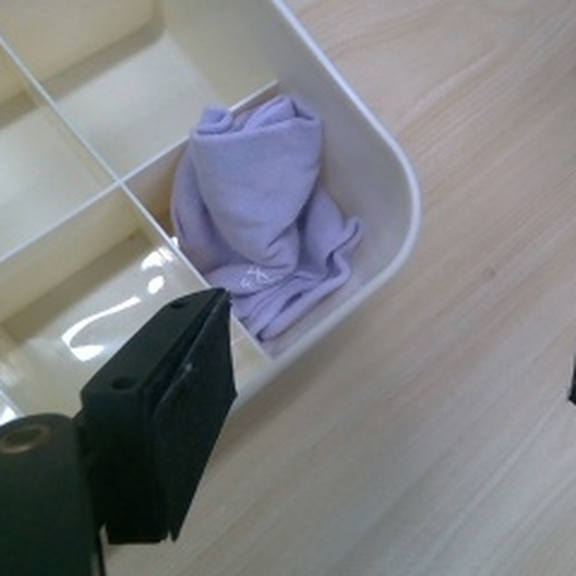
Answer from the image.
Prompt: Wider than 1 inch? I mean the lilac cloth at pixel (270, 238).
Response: Yes.

